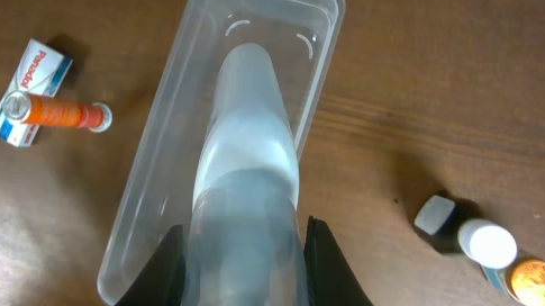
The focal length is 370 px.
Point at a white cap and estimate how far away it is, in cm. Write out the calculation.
Position in the image: (487, 241)
Opposite edges: (477, 263), (496, 225)
Span in pixels = √((496 − 477)² + (263 − 225)²) = 42 px
True span ≈ 2.9 cm
Depth = focal length × true span ÷ span in pixels = 370 × 2.9 ÷ 42 = 25.5 cm
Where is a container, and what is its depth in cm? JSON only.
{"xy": [274, 9], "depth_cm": 36.3}
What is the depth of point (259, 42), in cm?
41.2
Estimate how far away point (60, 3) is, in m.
0.47
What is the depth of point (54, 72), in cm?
42.8
